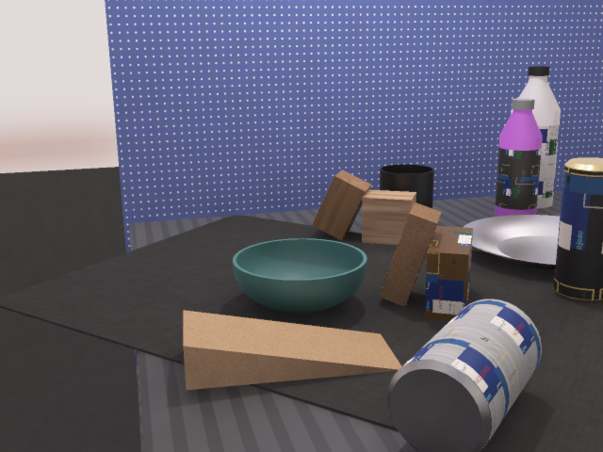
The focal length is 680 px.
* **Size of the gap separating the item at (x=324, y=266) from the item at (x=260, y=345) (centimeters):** 2.6 cm
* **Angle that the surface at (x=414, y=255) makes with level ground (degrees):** 90 deg
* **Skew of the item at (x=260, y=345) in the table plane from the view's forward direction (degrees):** 81 deg
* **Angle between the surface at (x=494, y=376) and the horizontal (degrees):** 52 deg
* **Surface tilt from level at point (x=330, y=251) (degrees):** 81 deg
